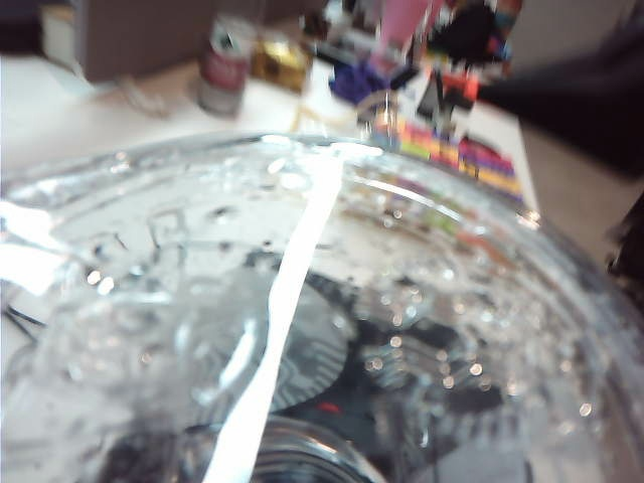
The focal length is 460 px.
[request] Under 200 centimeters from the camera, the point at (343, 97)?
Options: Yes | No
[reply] Yes
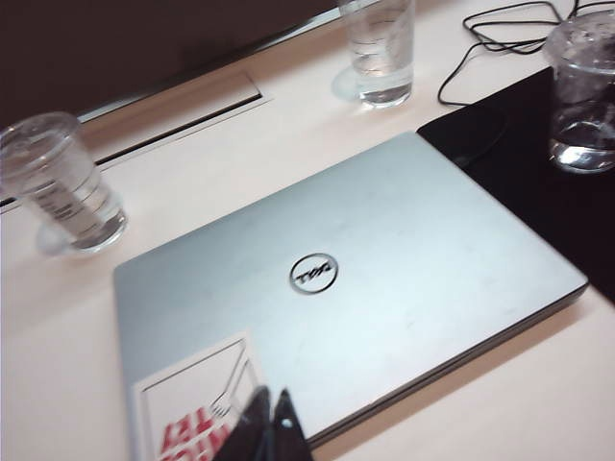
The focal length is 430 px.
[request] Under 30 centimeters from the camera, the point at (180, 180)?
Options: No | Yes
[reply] No
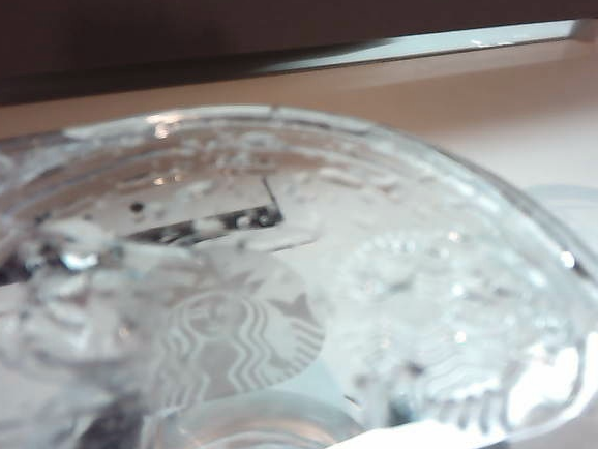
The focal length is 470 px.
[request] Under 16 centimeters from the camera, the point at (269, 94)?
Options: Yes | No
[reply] No
